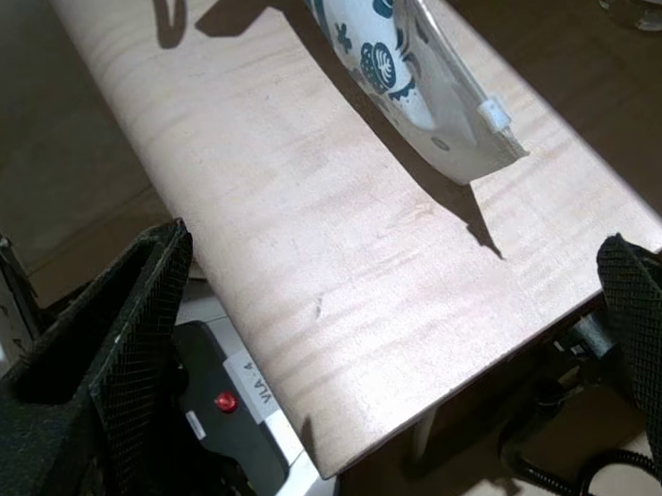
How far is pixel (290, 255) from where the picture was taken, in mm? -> 304 millimetres.
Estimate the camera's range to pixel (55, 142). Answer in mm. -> 1385 millimetres.
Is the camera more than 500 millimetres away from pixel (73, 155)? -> Yep.
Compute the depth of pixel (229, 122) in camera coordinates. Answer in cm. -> 34.6 centimetres.
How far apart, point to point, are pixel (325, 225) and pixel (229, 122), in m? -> 0.093 metres.
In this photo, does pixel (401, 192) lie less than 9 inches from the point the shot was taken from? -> Nope.
